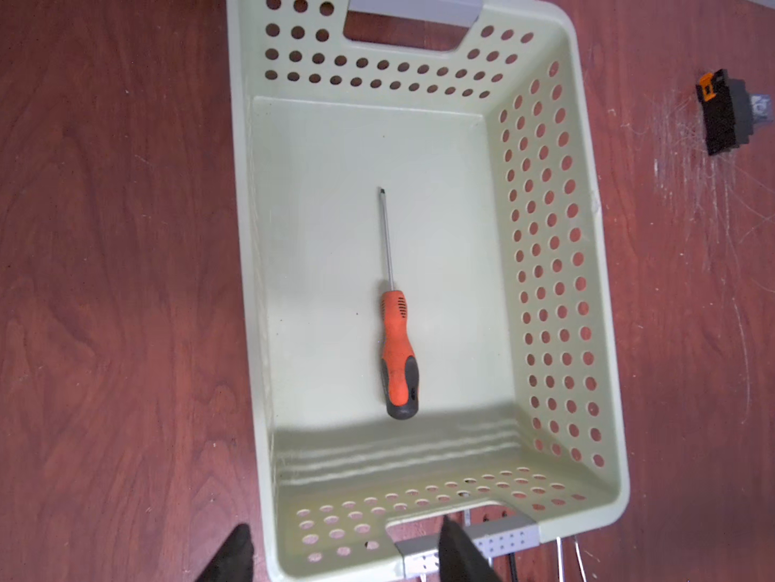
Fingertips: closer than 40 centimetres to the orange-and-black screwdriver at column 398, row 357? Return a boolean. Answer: true
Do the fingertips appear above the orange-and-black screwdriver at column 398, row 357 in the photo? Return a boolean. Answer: false
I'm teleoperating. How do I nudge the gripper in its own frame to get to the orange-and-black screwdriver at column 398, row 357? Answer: 3.6 centimetres right, 3.9 centimetres down, 15.2 centimetres forward
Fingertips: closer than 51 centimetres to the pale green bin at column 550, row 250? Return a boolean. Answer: true
